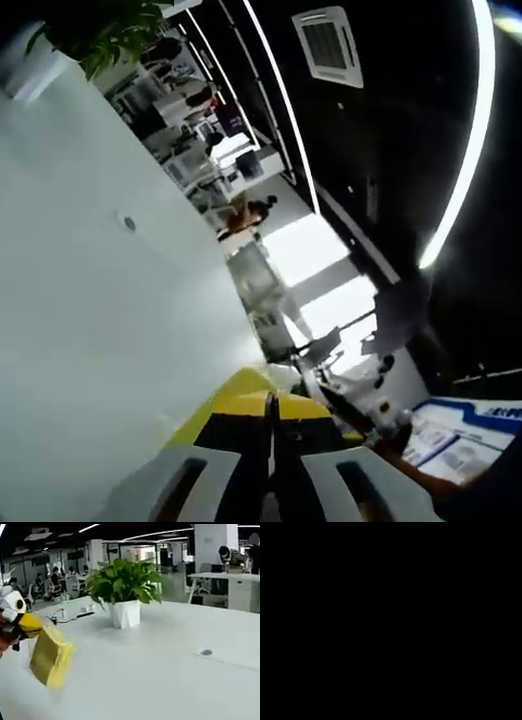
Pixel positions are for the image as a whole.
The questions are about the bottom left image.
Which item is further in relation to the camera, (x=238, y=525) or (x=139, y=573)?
(x=238, y=525)

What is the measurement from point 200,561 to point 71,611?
16.166ft

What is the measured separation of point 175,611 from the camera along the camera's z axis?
1115 millimetres

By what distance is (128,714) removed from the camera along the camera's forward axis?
1.305ft

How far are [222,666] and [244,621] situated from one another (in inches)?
17.83

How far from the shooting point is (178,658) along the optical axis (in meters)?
0.609

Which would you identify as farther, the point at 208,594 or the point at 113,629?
the point at 208,594

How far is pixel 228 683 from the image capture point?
44.0 cm

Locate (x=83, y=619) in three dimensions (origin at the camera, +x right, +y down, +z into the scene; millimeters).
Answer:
(-286, -18, 1207)

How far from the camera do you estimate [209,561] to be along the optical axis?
205.19 inches

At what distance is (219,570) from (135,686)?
4913 millimetres

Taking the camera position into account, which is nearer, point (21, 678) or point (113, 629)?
point (21, 678)

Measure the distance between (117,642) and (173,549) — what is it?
18.496 feet

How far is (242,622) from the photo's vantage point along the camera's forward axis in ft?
2.763

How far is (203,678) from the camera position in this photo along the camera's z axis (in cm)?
48.1

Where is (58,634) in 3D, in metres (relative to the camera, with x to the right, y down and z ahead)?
(-0.120, 0.019, 0.325)

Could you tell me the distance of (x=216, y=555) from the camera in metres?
5.037

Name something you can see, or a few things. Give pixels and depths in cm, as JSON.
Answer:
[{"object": "white table", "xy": [245, 711], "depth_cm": 33.4}, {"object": "flat yellow silicone block", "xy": [52, 656], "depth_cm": 29.8}, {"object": "potted plant", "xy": [124, 592], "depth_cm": 87.5}]
